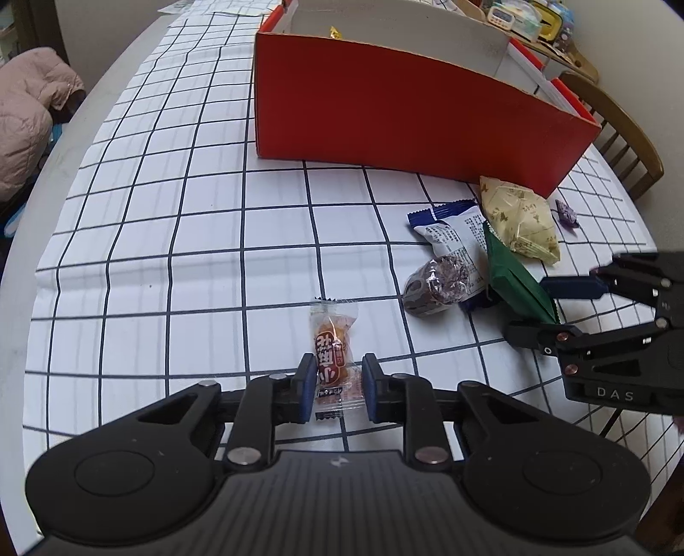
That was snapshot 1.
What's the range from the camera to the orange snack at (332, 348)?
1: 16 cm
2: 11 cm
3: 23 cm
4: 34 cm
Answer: 1
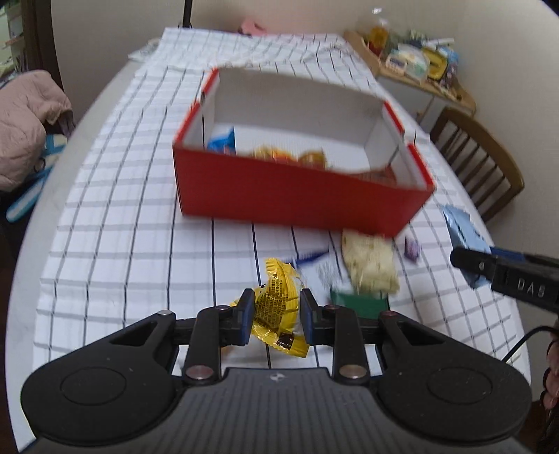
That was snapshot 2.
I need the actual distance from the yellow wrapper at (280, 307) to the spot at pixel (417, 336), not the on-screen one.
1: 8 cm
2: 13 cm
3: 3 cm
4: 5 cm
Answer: 1
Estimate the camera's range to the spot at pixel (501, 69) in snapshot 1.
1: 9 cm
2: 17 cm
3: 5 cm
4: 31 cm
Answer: 4
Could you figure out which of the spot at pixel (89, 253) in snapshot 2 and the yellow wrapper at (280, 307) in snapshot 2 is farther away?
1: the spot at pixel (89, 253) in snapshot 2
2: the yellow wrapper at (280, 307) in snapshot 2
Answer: 1
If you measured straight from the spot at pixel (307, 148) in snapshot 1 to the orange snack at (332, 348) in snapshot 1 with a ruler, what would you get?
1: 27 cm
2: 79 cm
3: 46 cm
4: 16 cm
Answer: 4
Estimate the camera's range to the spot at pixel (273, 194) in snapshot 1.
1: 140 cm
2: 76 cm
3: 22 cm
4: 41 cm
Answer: 3
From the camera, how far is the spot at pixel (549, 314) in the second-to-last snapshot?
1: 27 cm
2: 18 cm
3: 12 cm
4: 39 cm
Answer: 2
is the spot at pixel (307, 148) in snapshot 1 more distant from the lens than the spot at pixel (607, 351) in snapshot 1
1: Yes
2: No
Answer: 1
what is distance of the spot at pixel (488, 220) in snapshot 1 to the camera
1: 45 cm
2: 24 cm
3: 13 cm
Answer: 2
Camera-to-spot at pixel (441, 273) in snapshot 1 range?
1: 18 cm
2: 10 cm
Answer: 1
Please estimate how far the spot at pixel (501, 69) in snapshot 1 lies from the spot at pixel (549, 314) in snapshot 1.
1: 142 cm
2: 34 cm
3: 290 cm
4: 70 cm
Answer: 2
